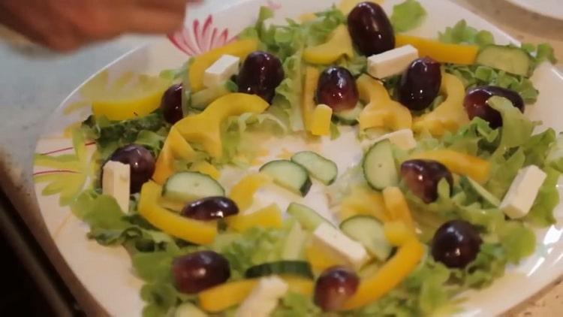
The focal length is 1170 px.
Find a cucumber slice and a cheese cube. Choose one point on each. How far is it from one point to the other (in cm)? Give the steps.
Cucumber slice: at (281, 269), depth ≈ 54.2 cm
Cheese cube: at (340, 246), depth ≈ 54.9 cm
Offset in the image plane ≈ 3.0 cm
Depth offset = 54.9 - 54.2 = 0.7 cm
Straight-line distance = √(offset in the image plane² + depth offset²) = √(3.0² + 0.7²) = 3.1 cm
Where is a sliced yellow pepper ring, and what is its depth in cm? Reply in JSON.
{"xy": [242, 291], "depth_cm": 53.5}
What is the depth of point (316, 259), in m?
0.557
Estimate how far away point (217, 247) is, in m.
0.562
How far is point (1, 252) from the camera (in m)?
0.745
